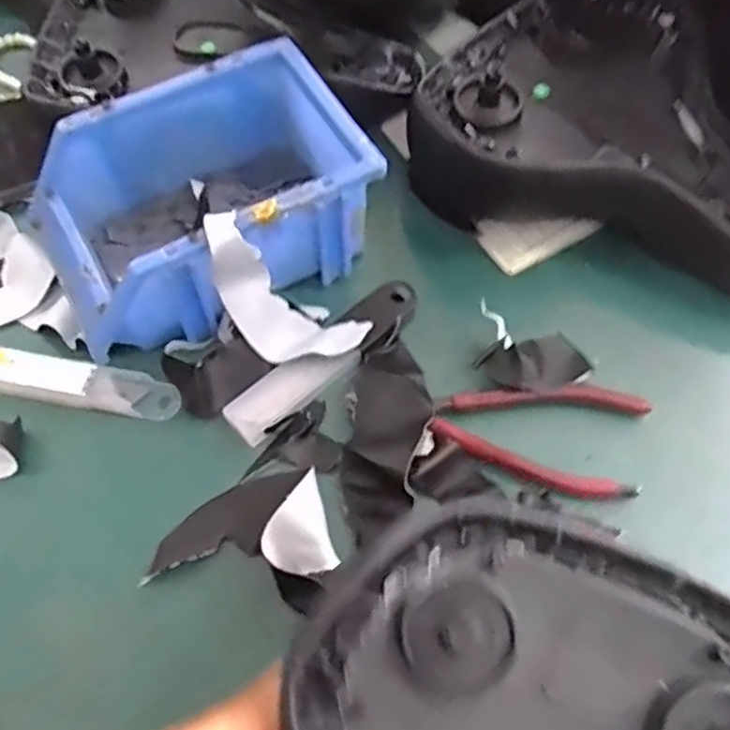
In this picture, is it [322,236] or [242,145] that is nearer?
[322,236]

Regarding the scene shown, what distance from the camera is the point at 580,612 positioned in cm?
24.6

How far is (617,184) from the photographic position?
38.8 centimetres

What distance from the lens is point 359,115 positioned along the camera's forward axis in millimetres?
489

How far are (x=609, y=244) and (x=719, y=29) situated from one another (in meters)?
0.127

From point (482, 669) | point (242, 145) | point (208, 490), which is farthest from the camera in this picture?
point (242, 145)

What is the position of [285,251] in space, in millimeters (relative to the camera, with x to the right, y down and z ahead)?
(-45, -61, 388)

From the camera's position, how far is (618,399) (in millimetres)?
376

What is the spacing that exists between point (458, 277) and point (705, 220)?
0.135 metres

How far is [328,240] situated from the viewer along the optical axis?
0.395m

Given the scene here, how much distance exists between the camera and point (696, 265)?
0.415 meters

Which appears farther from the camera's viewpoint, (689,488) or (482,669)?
(689,488)

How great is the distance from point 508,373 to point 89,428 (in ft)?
0.752

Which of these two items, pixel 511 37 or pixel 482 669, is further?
pixel 511 37

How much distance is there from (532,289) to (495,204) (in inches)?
2.20

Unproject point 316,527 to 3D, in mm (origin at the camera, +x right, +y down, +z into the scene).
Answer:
(-23, 78, 325)

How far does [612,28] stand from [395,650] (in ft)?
1.380

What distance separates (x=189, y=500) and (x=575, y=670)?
0.205 meters

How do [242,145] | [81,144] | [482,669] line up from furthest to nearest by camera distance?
[242,145] > [81,144] > [482,669]

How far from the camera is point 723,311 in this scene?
422 millimetres

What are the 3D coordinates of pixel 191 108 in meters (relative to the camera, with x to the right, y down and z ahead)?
(-0.102, -0.149, 0.417)

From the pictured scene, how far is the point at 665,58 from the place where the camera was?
44.3cm

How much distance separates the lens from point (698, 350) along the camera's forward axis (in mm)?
417
